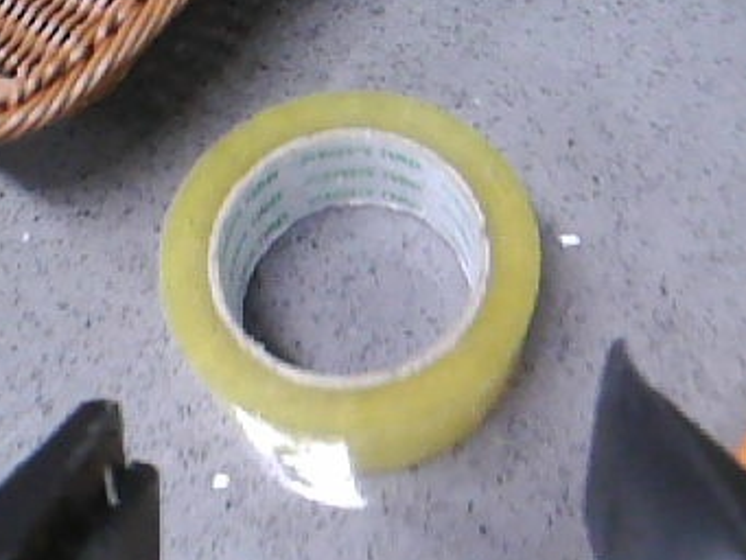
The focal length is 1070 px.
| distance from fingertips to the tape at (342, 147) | 22.3 centimetres |
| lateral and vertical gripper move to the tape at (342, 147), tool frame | left 0.5 centimetres and down 3.9 centimetres |
